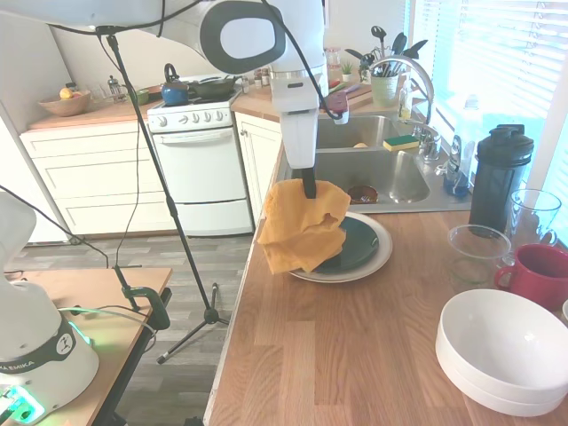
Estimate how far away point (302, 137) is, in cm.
47.4
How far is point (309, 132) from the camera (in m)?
0.471
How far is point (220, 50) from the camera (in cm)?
43.8
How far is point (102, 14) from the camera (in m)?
0.448
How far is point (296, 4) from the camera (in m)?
0.443
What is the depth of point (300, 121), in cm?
46.9
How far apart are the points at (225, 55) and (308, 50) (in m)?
0.114
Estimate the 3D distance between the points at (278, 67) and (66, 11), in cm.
25.9
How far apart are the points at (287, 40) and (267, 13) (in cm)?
4.5
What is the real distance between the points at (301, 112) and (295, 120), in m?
0.015
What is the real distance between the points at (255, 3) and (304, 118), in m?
0.151
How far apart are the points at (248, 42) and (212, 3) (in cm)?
6.3
